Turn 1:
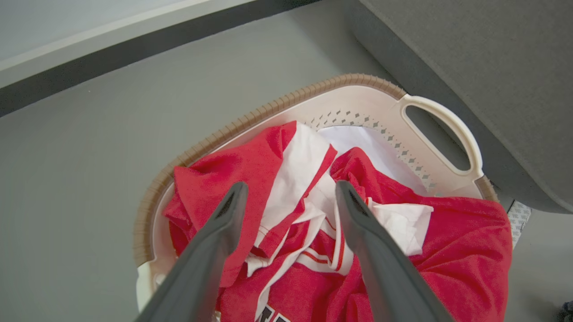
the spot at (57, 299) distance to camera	24.3 cm.
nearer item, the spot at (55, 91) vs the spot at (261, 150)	The spot at (261, 150).
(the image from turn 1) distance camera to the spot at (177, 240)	16.8 cm.
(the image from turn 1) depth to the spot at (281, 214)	19.6 cm.
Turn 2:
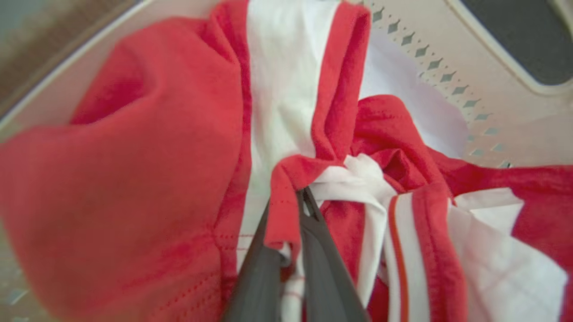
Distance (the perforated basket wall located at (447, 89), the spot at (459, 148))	5.0 cm.
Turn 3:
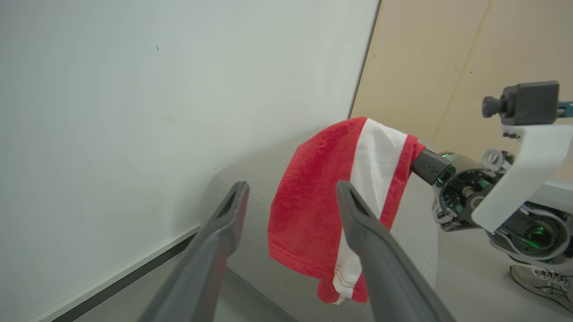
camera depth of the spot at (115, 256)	53.5 cm.
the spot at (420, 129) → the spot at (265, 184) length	135.7 cm.
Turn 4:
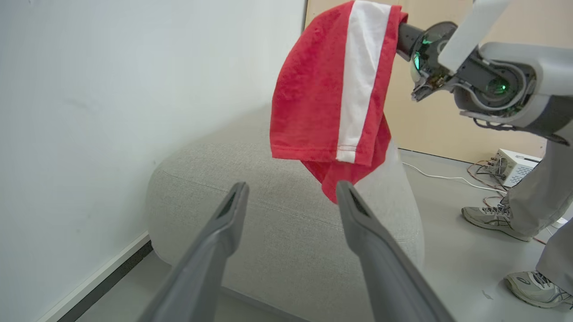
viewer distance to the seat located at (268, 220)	37.4 cm.
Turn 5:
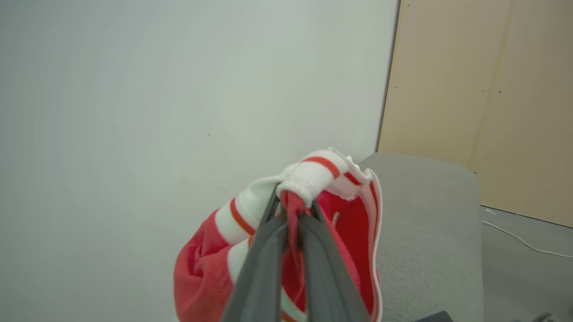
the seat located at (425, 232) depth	58.6 cm.
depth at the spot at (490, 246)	105.4 cm.
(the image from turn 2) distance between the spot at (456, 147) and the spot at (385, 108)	8.1 cm.
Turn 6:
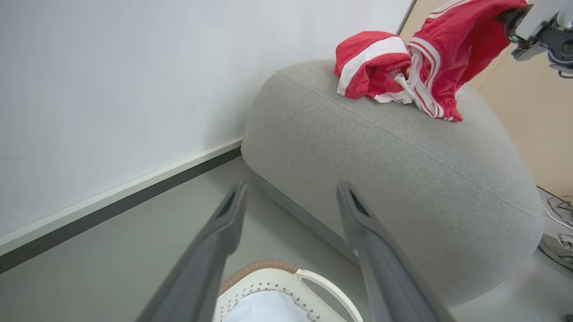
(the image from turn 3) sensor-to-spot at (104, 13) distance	36.5 cm.
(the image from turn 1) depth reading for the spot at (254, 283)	16.7 cm.
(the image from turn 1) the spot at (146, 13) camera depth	32.3 cm.
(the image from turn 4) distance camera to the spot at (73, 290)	43.8 cm.
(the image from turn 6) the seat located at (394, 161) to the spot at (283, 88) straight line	24.0 cm.
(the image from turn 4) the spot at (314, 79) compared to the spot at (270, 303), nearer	The spot at (314, 79).
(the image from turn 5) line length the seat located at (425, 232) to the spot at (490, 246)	82.9 cm.
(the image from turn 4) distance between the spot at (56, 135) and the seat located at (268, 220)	39.6 cm.
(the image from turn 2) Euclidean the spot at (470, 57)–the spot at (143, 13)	17.4 cm.
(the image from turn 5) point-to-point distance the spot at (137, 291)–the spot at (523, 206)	196.1 cm.
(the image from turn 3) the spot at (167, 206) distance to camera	62.1 cm.
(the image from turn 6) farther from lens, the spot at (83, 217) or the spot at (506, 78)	The spot at (506, 78).
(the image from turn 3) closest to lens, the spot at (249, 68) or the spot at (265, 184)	The spot at (265, 184).
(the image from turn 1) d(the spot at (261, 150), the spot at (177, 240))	9.8 cm.
